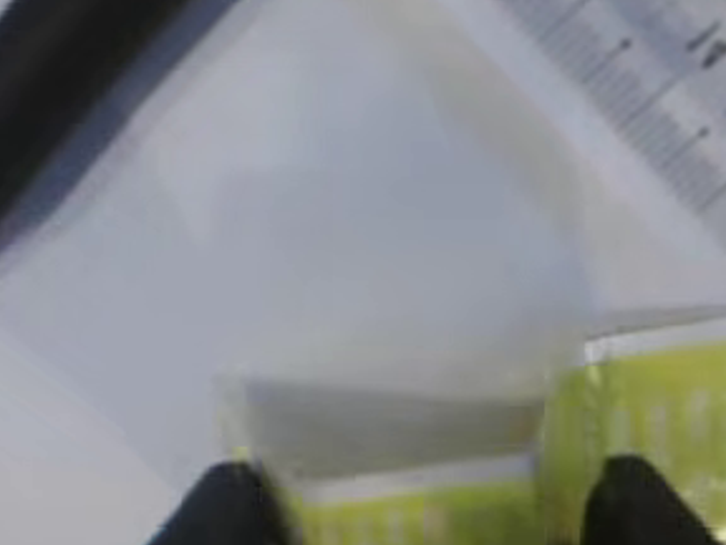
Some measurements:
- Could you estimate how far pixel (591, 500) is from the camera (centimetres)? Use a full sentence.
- From the viewpoint of this photo, pixel (591, 500) is 10.8 cm away.
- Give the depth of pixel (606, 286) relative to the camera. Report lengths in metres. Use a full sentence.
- The depth of pixel (606, 286) is 0.119 m.
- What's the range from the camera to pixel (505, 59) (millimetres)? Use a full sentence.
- Pixel (505, 59) appears at a camera distance of 112 mm.
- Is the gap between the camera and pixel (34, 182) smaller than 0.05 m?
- nope
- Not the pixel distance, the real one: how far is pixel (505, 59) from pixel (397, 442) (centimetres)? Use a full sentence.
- Going straight from pixel (505, 59) to pixel (397, 442) covers 4.1 cm.
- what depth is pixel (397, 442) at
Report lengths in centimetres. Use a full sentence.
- The distance between the lens and pixel (397, 442) is 12.7 cm.
